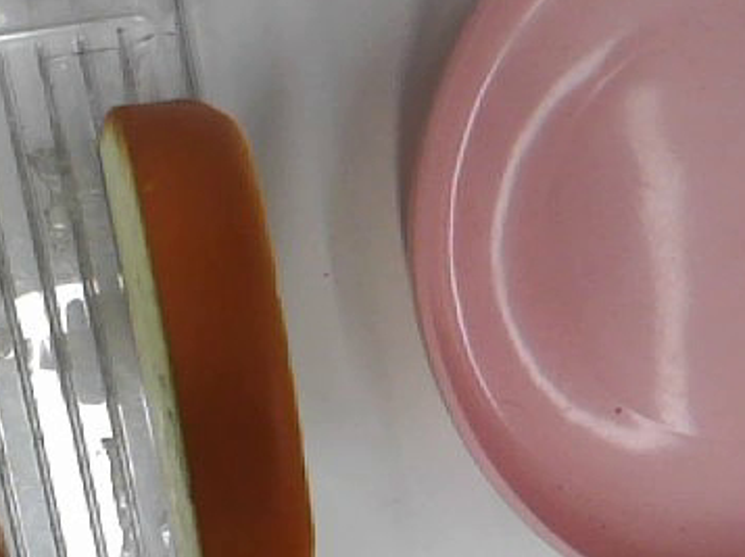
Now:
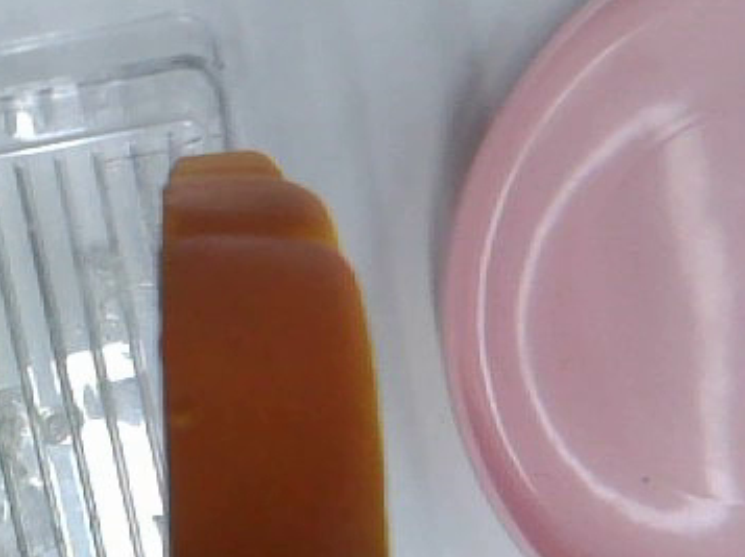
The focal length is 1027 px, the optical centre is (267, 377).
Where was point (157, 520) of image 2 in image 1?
[106, 443]
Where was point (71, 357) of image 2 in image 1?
[15, 268]
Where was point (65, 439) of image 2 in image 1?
[8, 354]
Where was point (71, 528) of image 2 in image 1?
[14, 450]
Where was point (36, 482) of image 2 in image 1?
out of view
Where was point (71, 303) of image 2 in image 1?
[14, 210]
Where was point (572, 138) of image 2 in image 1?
[554, 43]
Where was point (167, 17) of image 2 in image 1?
out of view
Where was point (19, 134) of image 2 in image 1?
out of view
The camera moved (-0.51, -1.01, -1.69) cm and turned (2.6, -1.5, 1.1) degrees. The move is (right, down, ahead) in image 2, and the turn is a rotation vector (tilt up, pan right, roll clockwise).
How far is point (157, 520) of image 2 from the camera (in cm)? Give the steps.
In image 1: (106, 443)
Lens distortion: small
Corrected for the turn = (106, 443) rotated by (-2.6, 1.5, -1.1) degrees = (135, 492)
Shift in y = 492 − 520 = -28 px
Pixels from centre = 492 − 377 = 115 px
Depth = (focal length × move down − pixels from centre × move ahead) / shift = (1027 × (-1.01) − 115 × (-1.69)) / (-28) = (-1037.27 − (-194.35)) / (-28) = -842.92 / (-28) = 30.1 cm
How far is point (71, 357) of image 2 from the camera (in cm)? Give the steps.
In image 1: (15, 268)
Lens distortion: small
Corrected for the turn = (15, 268) rotated by (-2.6, 1.5, -1.1) degrees = (43, 320)
Shift in y = 320 − 357 = -37 px
Pixels from centre = 320 − 377 = -57 px
Depth = (focal length × move down − pixels from centre × move ahead) / shift = (1027 × (-1.01) − (-57) × (-1.69)) / (-37) = (-1037.27 − 96.33) / (-37) = -1133.6 / (-37) = 30.6 cm
